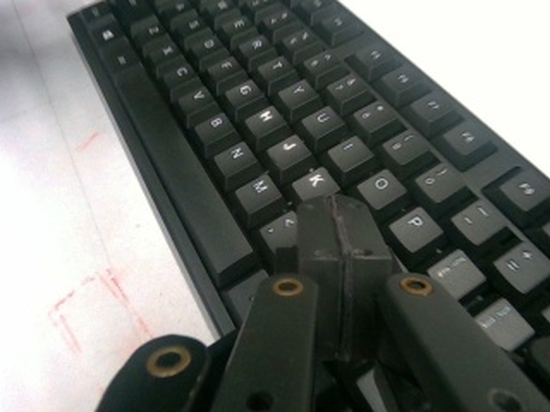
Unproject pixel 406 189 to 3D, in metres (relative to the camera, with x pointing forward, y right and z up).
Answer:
(0.136, 0.049, 0.006)

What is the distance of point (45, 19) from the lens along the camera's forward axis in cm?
24.0

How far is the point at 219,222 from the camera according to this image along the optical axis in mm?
137

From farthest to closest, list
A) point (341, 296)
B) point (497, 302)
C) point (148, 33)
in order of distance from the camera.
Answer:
point (148, 33) > point (497, 302) > point (341, 296)

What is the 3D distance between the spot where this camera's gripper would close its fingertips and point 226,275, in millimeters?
39

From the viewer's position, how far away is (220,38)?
19.0cm

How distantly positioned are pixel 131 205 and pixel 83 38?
0.343 feet

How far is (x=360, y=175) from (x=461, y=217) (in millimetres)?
38

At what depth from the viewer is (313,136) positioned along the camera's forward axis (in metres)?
0.148

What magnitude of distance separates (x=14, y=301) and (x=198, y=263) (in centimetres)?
7.8

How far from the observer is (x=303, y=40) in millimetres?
176

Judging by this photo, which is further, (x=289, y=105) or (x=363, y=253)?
(x=289, y=105)

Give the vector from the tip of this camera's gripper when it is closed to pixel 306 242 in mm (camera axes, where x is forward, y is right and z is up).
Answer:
(-30, -8, -2)

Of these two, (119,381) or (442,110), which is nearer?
(119,381)

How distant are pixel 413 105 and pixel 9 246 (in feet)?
0.586

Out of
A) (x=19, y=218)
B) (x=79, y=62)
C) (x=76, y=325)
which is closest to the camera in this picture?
(x=76, y=325)

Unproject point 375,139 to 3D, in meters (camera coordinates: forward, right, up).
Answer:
(0.145, 0.040, 0.026)

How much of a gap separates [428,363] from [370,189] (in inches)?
3.43

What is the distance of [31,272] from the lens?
15.6cm

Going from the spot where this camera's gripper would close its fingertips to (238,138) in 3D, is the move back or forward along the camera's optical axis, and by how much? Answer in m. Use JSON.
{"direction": "forward", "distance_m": 0.044}

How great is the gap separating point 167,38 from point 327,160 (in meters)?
0.110

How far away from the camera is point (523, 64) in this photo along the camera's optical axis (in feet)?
0.607

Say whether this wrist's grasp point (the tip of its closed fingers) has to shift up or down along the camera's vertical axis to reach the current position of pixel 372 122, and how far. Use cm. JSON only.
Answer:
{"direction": "up", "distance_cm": 4.0}

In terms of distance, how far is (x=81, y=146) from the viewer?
7.34 inches

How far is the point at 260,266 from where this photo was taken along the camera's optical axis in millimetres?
128

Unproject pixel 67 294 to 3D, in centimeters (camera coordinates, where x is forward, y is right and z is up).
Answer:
(15.0, -8.1, -3.5)

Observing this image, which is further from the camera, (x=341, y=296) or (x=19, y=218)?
(x=19, y=218)
